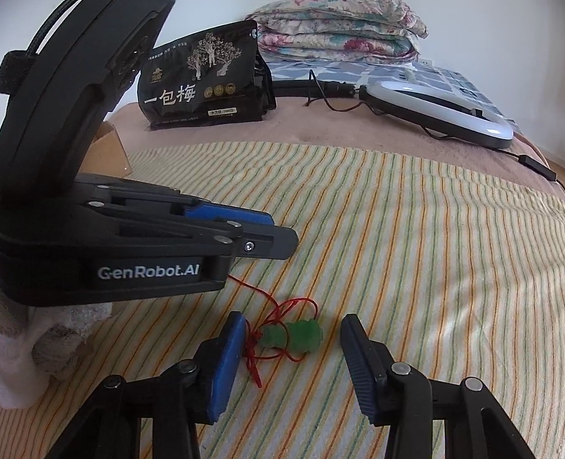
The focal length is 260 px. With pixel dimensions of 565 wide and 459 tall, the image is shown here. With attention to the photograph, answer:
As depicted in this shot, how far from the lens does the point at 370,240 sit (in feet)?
0.508

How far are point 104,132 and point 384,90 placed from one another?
1.332ft

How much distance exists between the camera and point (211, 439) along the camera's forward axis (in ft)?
0.277

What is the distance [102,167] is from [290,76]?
57.8 cm

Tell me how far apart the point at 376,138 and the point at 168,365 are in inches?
11.46

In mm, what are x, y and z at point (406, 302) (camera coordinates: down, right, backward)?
(38, 66, -122)

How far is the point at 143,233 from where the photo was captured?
0.237 feet

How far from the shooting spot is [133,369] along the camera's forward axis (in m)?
0.109

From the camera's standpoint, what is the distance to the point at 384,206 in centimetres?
17.6

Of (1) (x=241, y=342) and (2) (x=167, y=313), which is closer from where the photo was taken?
(1) (x=241, y=342)

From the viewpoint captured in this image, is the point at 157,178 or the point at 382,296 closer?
the point at 382,296

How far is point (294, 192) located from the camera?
0.198 metres

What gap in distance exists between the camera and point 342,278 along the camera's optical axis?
0.456 ft

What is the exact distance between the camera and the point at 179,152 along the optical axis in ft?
0.946

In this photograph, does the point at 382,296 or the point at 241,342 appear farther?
the point at 382,296

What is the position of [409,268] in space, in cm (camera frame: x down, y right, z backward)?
(2.2, 7.4, -13.7)

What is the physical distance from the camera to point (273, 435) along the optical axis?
0.085 meters

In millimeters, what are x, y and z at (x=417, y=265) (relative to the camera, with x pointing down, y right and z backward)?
(20, 80, -137)

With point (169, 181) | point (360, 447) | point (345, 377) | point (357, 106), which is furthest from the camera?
point (357, 106)

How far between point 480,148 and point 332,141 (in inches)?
8.06

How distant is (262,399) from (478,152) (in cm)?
34.3

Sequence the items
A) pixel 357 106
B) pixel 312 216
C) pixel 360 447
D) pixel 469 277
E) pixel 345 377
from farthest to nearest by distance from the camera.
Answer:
pixel 357 106 → pixel 312 216 → pixel 469 277 → pixel 345 377 → pixel 360 447

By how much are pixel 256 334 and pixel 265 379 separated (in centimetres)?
2.3
